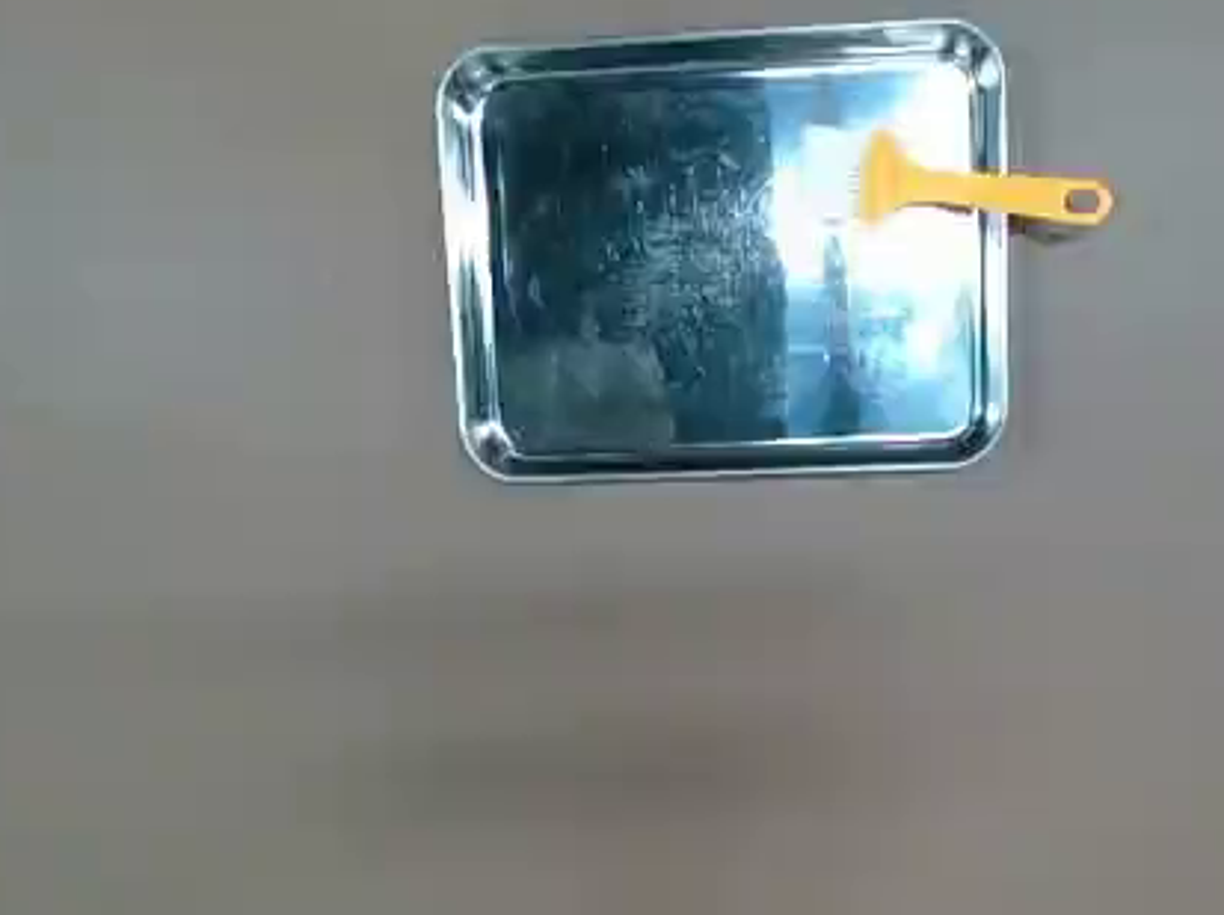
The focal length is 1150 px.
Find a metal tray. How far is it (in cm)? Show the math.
Position in the image: (677, 300)
Opposite edges: (449, 261), (1003, 241)
Size in pixels = √((1003 − 449)² + (261 − 241)²) = 554 px
Physical size ≈ 26.6 cm
Distance = focal length × physical size / size in pixels = 1150 × 26.6 / 554 = 55.2 cm
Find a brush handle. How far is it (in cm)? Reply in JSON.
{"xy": [1032, 196], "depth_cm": 52.0}
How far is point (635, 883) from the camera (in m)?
0.614
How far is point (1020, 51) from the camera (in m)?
0.535
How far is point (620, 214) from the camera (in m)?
0.557
